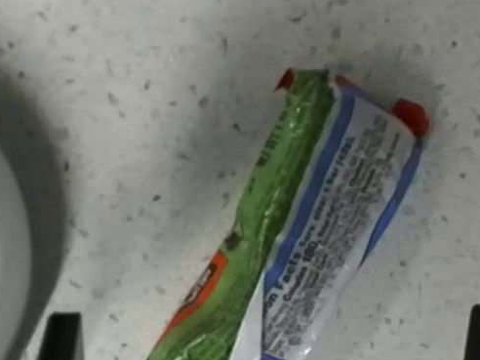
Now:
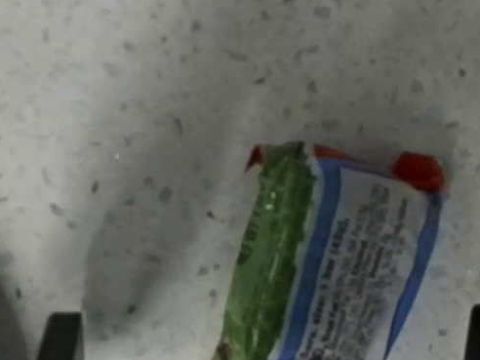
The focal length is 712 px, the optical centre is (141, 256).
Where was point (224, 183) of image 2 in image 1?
[252, 101]
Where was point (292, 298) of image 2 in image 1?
[301, 193]
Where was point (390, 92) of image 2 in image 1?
[396, 49]
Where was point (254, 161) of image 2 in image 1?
[282, 84]
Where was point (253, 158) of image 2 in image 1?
[282, 81]
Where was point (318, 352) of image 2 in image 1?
[313, 245]
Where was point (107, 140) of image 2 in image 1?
[165, 46]
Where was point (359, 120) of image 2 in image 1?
[368, 68]
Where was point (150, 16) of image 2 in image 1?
out of view
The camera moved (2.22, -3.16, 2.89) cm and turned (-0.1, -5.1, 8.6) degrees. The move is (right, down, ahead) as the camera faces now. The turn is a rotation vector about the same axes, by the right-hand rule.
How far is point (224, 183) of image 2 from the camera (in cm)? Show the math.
In image 1: (252, 101)
Lens distortion: small
With the camera's turn undone = (252, 101) rotated by (0.1, 5.1, -8.6) degrees = (293, 77)
Parallax in y = 77 - 183 = -106 px
Pixels from centre = 77 - 256 = -179 px
Depth = (focal length × move down - pixels from centre × move ahead) / parallax = (712 × (-3.16) - (-179) × 2.89) / (-106) = (-2249.92 - (-517.31)) / (-106) = -1732.61 / (-106) = 16.3 cm
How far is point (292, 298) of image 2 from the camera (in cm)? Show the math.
In image 1: (301, 193)
Lens distortion: small
With the camera's turn undone = (301, 193) rotated by (0.1, 5.1, -8.6) degrees = (357, 162)
Parallax in y = 162 - 298 = -136 px
Pixels from centre = 162 - 256 = -94 px
Depth = (focal length × move down - pixels from centre × move ahead) / parallax = (712 × (-3.16) - (-94) × 2.89) / (-136) = (-2249.92 - (-271.66)) / (-136) = -1978.26 / (-136) = 14.5 cm
